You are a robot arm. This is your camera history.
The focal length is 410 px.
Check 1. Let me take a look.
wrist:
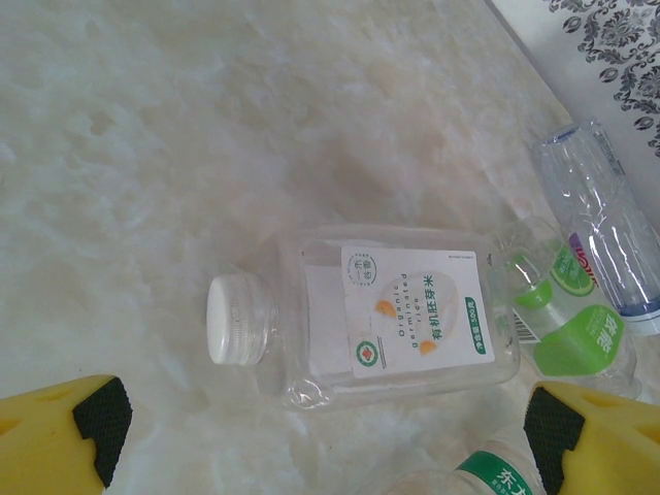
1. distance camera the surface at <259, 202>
0.233 meters
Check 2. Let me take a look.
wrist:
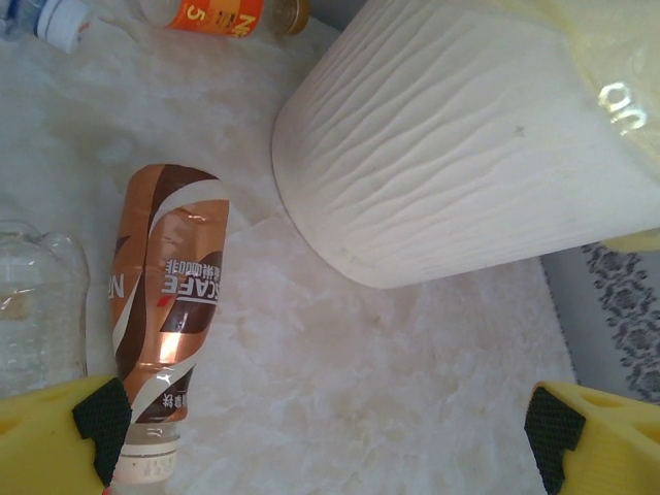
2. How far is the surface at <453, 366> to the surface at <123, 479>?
0.317 meters
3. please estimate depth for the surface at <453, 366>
0.413 meters
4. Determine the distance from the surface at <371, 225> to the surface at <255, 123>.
0.145 meters
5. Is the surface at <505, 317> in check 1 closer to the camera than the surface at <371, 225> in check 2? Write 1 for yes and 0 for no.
1
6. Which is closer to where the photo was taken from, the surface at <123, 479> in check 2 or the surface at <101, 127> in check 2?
the surface at <123, 479> in check 2
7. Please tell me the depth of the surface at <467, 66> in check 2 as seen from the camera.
0.193 meters
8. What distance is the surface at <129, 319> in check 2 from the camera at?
0.205 meters
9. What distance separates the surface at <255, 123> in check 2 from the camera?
0.351 meters
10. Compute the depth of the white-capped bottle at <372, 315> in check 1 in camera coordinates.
0.188 meters
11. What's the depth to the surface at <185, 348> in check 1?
0.197 meters
